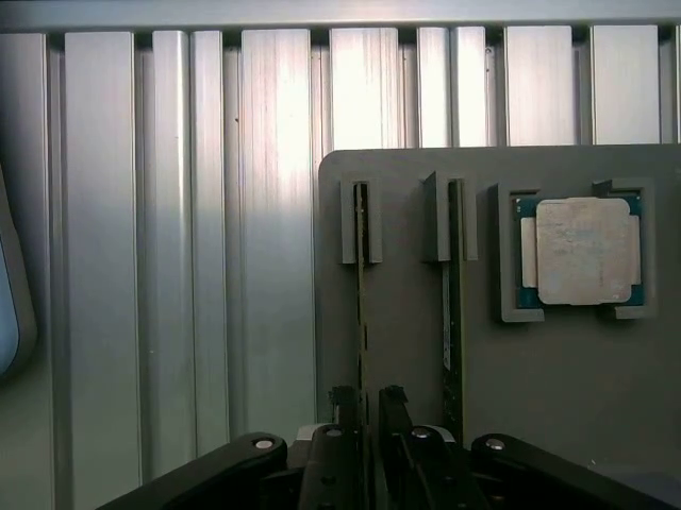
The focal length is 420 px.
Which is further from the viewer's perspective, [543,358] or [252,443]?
[543,358]

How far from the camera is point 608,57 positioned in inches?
7.50

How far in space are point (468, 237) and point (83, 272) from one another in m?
0.17

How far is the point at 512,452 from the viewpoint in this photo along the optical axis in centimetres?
9.5

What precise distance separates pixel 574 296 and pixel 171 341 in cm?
17.3

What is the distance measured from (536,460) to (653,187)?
0.455 feet

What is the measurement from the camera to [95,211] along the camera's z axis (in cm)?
18.7

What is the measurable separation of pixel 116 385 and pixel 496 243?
0.583ft

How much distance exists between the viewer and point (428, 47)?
19.1 cm

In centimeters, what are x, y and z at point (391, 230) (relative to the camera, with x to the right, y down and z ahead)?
(2.2, -1.3, 18.2)

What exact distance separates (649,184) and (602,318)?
59 millimetres

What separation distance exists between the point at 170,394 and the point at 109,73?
0.15 meters

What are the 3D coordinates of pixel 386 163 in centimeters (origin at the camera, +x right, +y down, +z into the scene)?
(2.1, -4.2, 18.2)

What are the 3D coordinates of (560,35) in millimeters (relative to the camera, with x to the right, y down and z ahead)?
(101, -103, 190)

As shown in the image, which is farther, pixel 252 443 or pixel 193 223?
pixel 193 223

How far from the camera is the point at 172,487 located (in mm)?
81

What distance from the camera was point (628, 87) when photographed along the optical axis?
0.624 ft

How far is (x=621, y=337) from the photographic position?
0.18 m

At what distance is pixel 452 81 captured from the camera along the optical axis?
0.627 feet

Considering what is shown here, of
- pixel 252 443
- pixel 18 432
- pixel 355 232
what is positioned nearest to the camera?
pixel 252 443

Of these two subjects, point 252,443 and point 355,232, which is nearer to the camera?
point 252,443

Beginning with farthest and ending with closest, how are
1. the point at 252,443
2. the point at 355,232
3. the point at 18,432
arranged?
the point at 18,432, the point at 355,232, the point at 252,443

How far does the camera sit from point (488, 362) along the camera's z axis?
0.18 m
